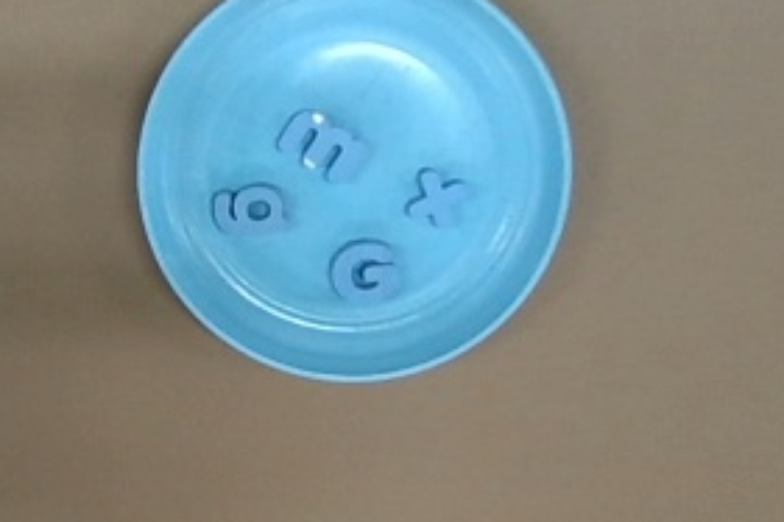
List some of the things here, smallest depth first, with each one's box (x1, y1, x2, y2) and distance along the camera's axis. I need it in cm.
1. blue plastic letter: [276, 109, 371, 184], 51.0 cm
2. blue plastic letter: [405, 167, 472, 226], 51.2 cm
3. blue plastic letter: [212, 184, 287, 234], 51.6 cm
4. blue plastic letter: [329, 240, 402, 304], 51.8 cm

